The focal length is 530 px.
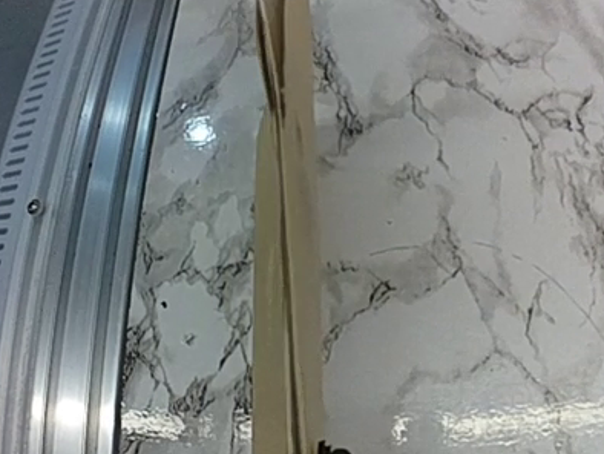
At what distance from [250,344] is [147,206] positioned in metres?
0.100

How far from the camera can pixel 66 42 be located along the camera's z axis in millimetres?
368

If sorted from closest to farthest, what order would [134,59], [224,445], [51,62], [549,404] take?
[549,404]
[224,445]
[134,59]
[51,62]

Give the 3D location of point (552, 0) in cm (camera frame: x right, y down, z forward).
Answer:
(15.5, -13.8, 28.1)

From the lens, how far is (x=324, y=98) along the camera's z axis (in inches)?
11.29

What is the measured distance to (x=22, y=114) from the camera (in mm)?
349

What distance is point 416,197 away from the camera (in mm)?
252

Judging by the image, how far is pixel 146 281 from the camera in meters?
0.267

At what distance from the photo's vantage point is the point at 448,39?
0.285m

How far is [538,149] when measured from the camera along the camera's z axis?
247 millimetres

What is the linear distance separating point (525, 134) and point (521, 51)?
56 mm

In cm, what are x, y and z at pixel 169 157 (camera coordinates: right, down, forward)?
(-7.6, -4.0, 29.5)

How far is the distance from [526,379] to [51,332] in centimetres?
24.5

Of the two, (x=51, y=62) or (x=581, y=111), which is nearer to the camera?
(x=581, y=111)

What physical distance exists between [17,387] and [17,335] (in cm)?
3.1

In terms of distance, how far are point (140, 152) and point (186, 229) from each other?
0.066 meters

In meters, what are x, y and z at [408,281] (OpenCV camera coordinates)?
(0.048, 0.025, 0.237)

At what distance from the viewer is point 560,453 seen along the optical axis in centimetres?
19.2

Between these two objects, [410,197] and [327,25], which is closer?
[410,197]

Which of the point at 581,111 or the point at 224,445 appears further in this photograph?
the point at 581,111

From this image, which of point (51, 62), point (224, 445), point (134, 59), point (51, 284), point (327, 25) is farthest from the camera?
point (51, 62)

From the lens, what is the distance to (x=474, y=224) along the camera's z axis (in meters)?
0.240

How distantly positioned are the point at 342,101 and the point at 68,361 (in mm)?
206
